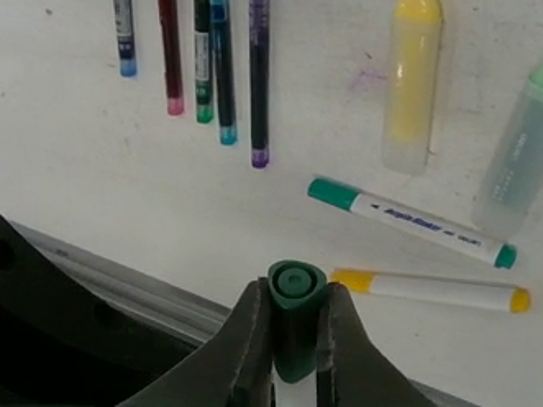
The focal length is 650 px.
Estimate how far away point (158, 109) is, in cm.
43.6
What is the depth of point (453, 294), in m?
0.35
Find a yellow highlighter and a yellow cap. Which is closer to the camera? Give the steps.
Yellow highlighter: pixel (417, 15), depth ≈ 28.8 cm
Yellow cap: pixel (522, 299), depth ≈ 32.8 cm
Comparison: 28.8 < 32.8
Closer: yellow highlighter
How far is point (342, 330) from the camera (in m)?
0.11
